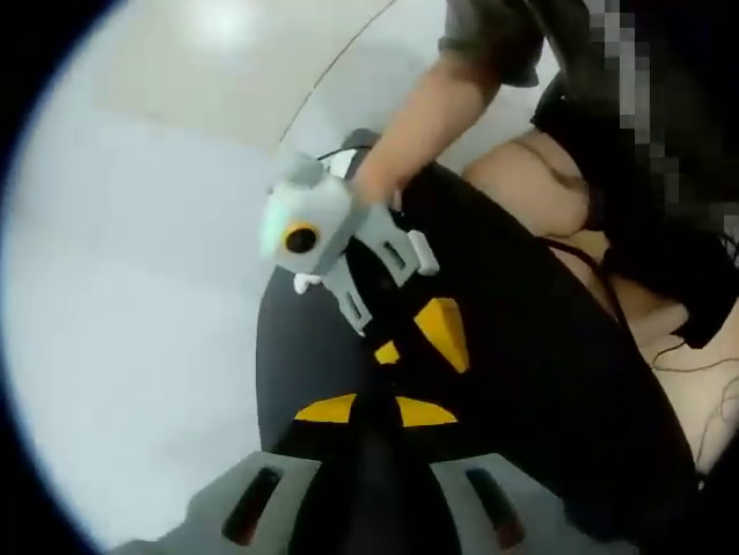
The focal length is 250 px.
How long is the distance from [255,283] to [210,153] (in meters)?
0.455

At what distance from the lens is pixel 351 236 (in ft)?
0.642

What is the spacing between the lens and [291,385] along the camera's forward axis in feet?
1.244

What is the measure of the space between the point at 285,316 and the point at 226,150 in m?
0.448

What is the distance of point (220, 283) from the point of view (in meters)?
0.722

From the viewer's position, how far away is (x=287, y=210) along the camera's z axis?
0.155m

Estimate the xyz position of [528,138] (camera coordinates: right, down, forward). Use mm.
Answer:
(193, -173, 218)

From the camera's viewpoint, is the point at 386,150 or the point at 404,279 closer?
the point at 404,279

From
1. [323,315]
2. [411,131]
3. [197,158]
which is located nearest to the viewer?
[411,131]

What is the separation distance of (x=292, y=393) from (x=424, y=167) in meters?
0.385

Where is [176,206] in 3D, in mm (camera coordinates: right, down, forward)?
(-545, -203, 513)

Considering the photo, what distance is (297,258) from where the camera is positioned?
178mm

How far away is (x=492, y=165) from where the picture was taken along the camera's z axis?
22.8 centimetres

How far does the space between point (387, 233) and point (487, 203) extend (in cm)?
8.8

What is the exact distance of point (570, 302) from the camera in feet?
0.332

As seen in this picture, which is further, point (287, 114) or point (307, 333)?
point (287, 114)

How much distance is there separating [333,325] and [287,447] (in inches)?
9.70

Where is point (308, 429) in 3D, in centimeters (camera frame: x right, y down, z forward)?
(-2.2, 5.5, 7.5)

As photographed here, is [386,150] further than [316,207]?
Yes

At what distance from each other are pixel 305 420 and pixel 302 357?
30.2 centimetres

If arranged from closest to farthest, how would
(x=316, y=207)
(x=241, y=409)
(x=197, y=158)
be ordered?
(x=316, y=207), (x=197, y=158), (x=241, y=409)

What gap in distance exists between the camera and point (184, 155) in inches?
17.35

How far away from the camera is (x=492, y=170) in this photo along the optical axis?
225 millimetres
